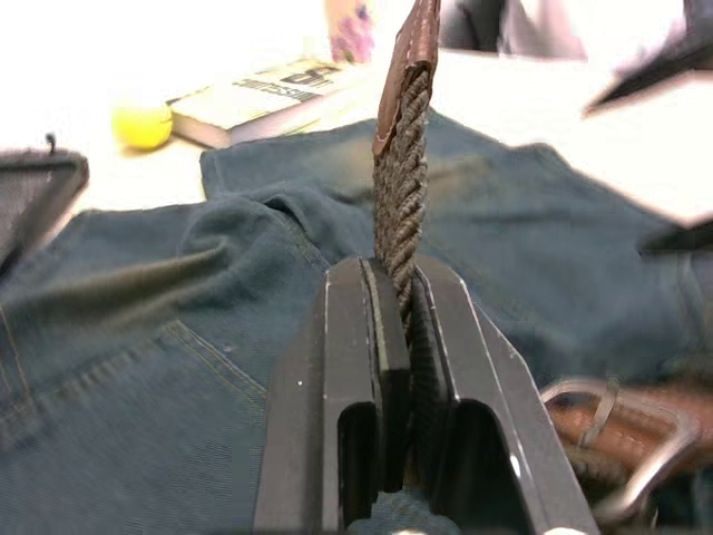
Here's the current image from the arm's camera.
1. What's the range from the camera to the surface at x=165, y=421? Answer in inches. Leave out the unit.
8.5
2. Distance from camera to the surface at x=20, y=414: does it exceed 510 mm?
No
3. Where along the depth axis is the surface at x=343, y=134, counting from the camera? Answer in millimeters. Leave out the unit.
497
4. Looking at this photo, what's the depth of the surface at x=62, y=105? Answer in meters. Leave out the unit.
0.492
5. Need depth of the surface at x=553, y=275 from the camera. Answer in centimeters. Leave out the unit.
28.1
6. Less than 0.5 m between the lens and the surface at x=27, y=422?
Yes
